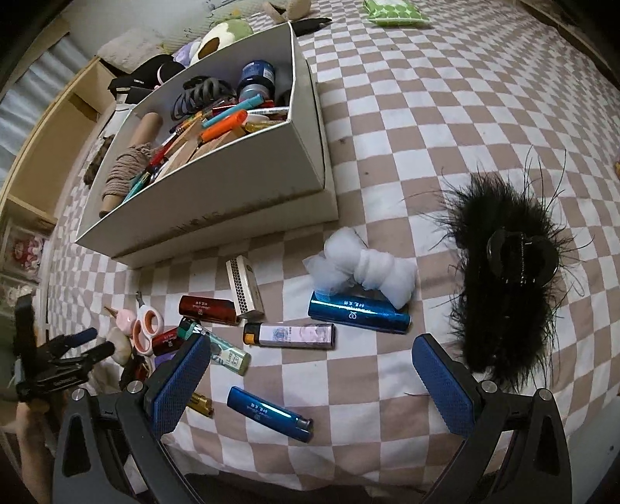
hey which is further back, the spot at pixel <137, 177> or the spot at pixel <321, 94> -> spot at pixel <321, 94>
Depth estimate for the spot at pixel <386, 296>, please. In cm, please. Just the number. -> 16.6
Where in the image can you see any lighters? -> <269, 413>
